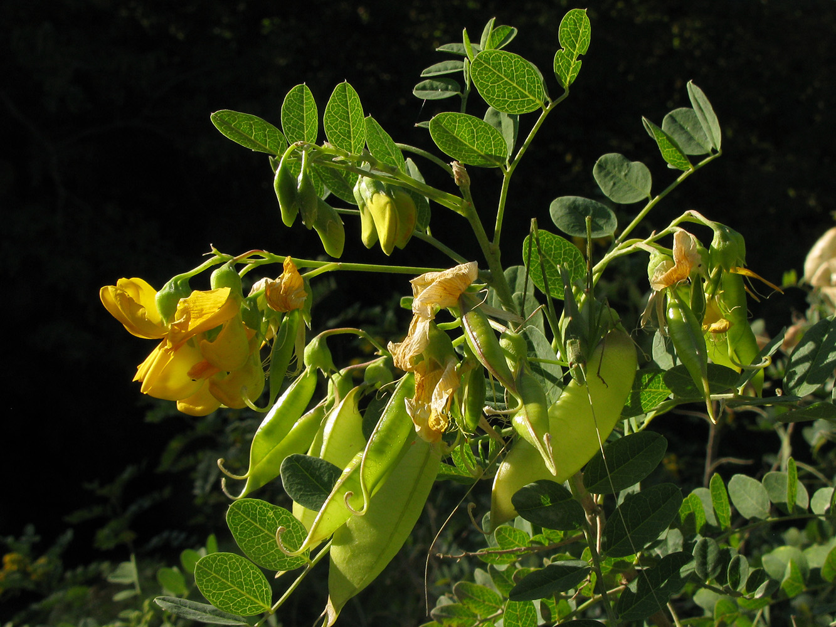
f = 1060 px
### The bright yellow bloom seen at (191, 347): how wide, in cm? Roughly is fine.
3 cm

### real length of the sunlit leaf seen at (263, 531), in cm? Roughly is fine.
2 cm

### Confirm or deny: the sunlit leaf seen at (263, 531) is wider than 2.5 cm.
No

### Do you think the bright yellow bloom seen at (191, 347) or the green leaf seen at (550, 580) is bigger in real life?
The bright yellow bloom

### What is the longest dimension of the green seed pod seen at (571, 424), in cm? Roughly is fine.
5 cm

